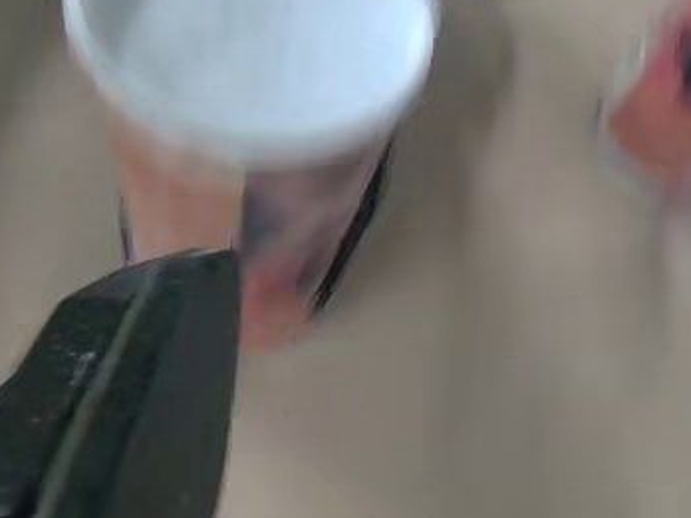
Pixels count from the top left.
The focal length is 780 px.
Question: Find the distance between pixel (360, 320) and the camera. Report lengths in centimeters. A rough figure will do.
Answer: 27 centimeters, roughly.

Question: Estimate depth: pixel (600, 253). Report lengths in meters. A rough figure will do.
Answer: It's 0.30 meters away.

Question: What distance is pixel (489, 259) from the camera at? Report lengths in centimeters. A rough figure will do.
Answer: Close to 29 centimeters.

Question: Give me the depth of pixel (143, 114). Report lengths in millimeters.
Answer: It's about 141 millimeters away.

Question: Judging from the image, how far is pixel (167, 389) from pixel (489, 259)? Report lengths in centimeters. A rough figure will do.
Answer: About 23 centimeters, straight-line.

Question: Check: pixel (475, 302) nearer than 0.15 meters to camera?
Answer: nope

